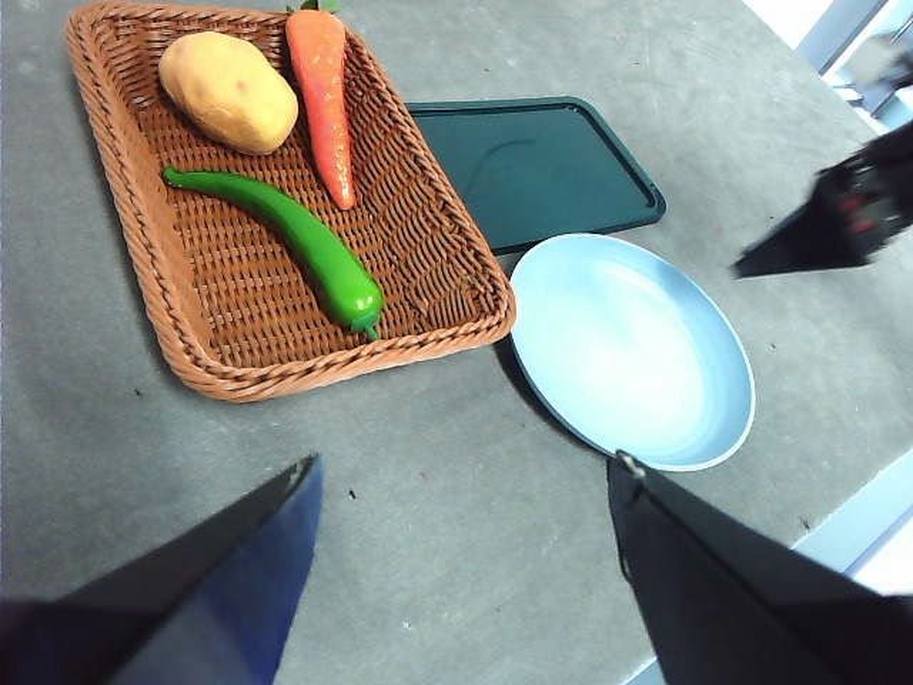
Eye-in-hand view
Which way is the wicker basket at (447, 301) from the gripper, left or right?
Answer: Left
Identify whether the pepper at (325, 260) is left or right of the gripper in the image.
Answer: Left
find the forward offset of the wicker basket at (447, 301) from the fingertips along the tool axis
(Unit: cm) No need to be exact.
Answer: Approx. 27 cm
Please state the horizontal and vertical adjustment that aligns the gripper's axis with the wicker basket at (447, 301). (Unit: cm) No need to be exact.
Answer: Left by 1 cm; down by 5 cm
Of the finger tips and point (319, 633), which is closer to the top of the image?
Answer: The finger tips
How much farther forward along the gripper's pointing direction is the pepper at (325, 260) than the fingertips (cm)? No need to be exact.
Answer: Approx. 25 cm
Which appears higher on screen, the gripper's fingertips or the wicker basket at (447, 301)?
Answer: The wicker basket at (447, 301)
